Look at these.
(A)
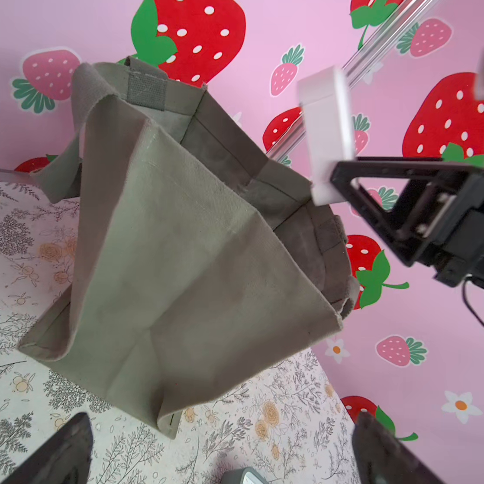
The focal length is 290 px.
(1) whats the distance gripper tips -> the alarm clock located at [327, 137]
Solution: approx 190 millimeters
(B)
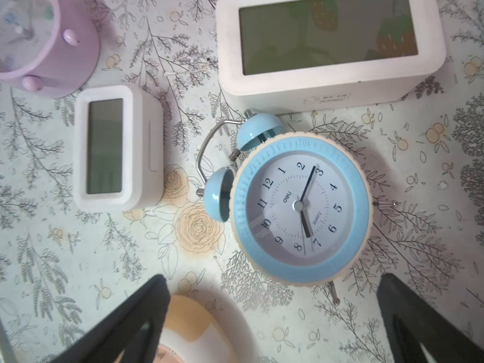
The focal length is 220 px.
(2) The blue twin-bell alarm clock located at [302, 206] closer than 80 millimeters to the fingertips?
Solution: yes
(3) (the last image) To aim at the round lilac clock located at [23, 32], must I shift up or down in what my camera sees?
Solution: Head up to aim at the round lilac clock located at [23, 32].
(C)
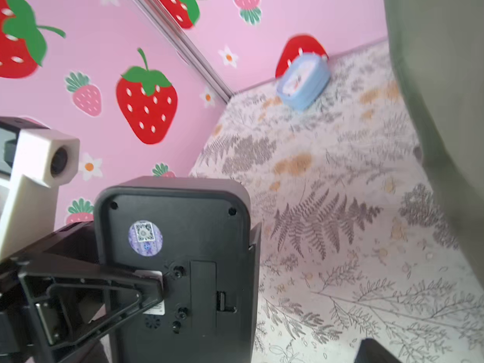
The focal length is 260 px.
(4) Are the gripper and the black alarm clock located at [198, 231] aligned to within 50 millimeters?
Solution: yes
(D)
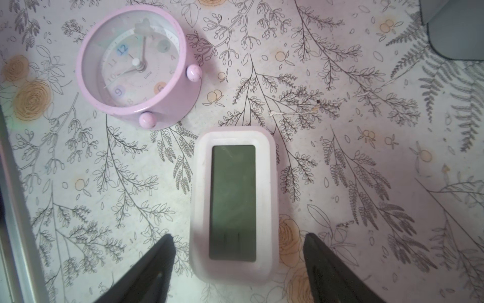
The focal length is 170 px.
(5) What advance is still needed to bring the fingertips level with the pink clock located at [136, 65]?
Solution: Roughly 76 millimeters.
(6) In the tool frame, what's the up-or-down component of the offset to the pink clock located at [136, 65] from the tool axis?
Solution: Jog 83 millimeters up.
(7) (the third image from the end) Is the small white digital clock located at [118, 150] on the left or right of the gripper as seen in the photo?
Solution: Left, judging by the image.
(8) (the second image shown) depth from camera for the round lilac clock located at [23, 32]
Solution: That's 173 millimeters.
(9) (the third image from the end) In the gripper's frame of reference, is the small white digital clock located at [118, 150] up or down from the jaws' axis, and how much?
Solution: Jog 27 millimeters up.
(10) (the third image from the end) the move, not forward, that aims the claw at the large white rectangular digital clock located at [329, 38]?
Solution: 34 millimeters to the right and 93 millimeters up should do it.
